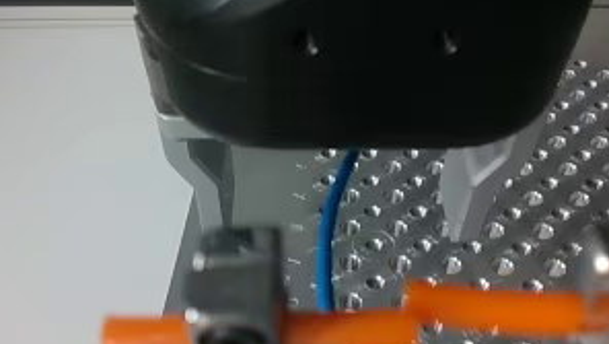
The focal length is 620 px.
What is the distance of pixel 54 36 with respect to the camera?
164.0 cm

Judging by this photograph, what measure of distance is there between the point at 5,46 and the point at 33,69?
162 millimetres

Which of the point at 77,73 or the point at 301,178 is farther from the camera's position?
the point at 77,73

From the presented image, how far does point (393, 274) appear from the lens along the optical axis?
0.25 metres

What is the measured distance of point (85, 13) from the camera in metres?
1.68

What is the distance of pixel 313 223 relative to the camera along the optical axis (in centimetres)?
27.1

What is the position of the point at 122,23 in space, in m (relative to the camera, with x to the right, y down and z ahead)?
(-0.481, -0.391, 1.665)

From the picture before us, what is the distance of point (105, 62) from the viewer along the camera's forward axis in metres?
1.51

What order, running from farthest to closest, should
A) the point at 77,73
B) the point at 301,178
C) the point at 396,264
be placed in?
the point at 77,73
the point at 301,178
the point at 396,264

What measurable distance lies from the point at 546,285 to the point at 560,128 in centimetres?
10.3

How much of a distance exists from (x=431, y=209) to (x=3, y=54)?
5.122 ft

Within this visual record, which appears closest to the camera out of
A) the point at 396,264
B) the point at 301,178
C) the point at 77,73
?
the point at 396,264

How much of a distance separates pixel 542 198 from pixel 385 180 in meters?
0.07

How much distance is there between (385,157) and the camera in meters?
0.30

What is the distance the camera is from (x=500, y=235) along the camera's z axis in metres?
0.26

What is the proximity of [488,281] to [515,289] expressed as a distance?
1.0 cm

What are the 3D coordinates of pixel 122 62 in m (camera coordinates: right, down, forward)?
(-0.437, -0.262, 1.507)

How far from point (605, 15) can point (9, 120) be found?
48.49 inches

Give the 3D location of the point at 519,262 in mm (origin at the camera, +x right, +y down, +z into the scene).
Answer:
(86, 36, 252)

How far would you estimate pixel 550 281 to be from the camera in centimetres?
24.5

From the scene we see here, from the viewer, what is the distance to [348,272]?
250mm
